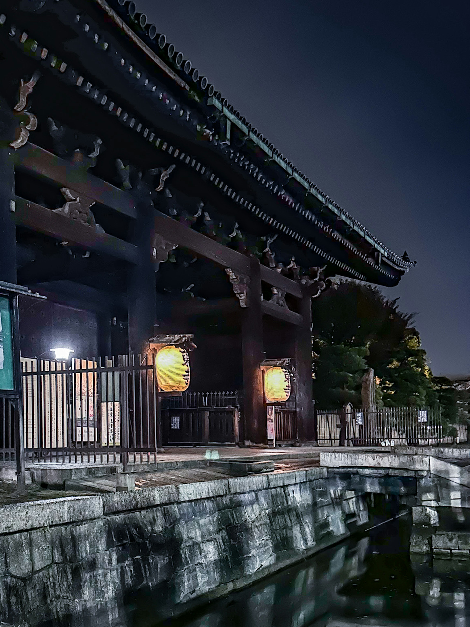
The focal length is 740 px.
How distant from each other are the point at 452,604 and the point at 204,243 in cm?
923

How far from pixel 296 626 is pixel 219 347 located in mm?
11911

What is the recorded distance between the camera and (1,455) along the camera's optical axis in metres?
10.3

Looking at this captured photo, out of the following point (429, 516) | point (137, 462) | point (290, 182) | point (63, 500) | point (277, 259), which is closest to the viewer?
point (63, 500)

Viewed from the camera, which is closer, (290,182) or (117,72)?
(117,72)

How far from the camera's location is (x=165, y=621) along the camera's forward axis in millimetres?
8178

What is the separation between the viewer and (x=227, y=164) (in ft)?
47.0

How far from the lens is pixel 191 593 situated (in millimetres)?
8717

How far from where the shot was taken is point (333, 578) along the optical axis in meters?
11.6

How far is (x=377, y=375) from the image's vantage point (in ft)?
102

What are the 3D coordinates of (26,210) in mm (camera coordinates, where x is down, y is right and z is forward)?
(-1558, -3160, 11040)

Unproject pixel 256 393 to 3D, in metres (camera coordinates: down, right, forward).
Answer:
(2.05, 0.55, 18.92)

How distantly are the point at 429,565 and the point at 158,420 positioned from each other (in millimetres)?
5160

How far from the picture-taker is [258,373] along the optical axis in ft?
62.1

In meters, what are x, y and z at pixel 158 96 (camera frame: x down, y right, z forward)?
(-3.34, -1.19, 11.23)

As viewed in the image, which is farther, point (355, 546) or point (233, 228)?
point (233, 228)

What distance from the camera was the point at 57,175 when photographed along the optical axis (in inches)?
462

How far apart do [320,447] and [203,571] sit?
11779mm

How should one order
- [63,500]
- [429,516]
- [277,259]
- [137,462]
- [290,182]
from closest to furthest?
[63,500], [137,462], [429,516], [290,182], [277,259]

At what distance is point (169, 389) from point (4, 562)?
7.89m

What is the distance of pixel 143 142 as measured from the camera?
12611mm

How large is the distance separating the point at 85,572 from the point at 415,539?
8081 mm

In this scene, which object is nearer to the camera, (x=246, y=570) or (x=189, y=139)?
(x=246, y=570)
